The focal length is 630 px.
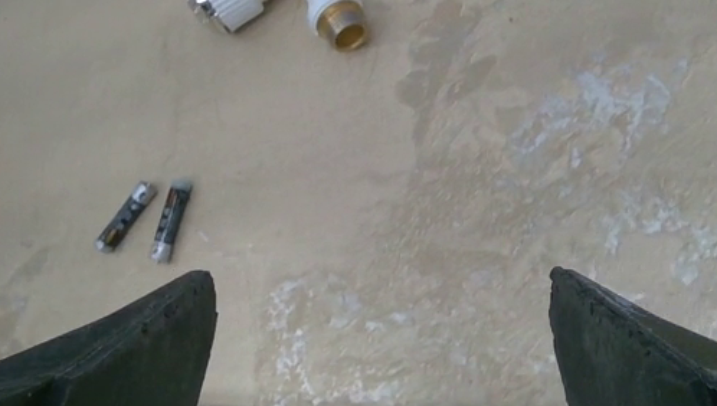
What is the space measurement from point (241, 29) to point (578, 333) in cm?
27.8

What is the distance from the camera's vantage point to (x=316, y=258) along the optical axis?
11.48 inches

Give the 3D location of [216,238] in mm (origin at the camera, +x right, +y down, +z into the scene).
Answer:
(-71, 17, 317)

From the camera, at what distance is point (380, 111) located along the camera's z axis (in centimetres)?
29.7

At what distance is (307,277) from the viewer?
291 millimetres

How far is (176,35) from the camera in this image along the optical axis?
0.37 metres

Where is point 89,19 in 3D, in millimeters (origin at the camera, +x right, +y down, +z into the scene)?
(-172, -118, 401)

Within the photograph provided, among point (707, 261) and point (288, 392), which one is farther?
point (288, 392)

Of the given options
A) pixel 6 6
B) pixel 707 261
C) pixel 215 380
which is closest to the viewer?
pixel 707 261

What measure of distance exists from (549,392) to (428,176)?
102mm

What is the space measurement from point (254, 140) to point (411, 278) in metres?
0.11

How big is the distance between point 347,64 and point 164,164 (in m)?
0.12

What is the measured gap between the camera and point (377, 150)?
0.29 metres

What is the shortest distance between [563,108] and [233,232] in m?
0.17

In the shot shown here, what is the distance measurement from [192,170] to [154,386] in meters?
0.23

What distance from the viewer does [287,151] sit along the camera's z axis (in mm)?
313

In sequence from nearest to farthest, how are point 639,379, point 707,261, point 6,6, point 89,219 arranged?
1. point 639,379
2. point 707,261
3. point 89,219
4. point 6,6

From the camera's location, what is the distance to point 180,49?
362mm

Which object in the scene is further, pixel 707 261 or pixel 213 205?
pixel 213 205

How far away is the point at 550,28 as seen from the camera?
0.27m

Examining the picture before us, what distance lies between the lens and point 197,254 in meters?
0.32

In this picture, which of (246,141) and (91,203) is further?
(91,203)

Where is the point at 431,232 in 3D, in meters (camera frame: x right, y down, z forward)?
(0.032, 0.013, 0.272)
